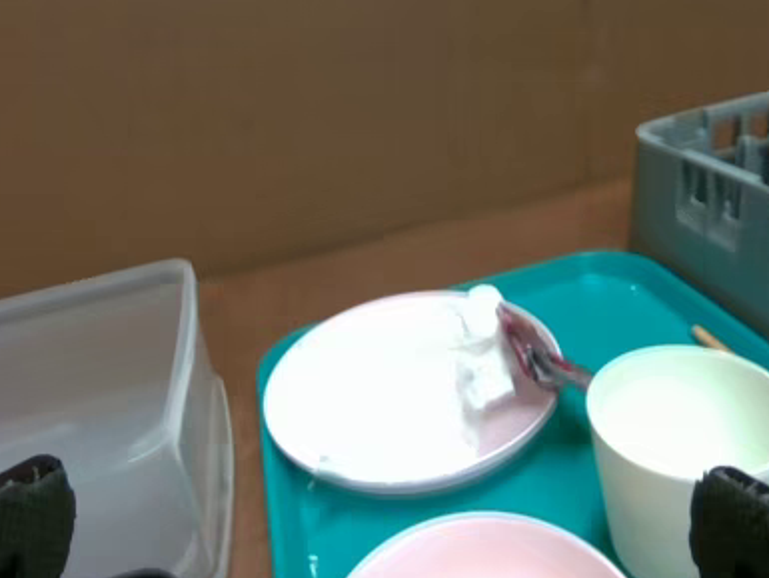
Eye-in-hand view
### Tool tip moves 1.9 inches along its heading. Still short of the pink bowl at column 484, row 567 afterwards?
Yes.

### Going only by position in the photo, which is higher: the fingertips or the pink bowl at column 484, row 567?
The fingertips.

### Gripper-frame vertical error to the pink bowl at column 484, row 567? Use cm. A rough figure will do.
Down by 16 centimeters.

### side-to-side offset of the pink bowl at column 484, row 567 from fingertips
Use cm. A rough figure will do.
Right by 4 centimeters.

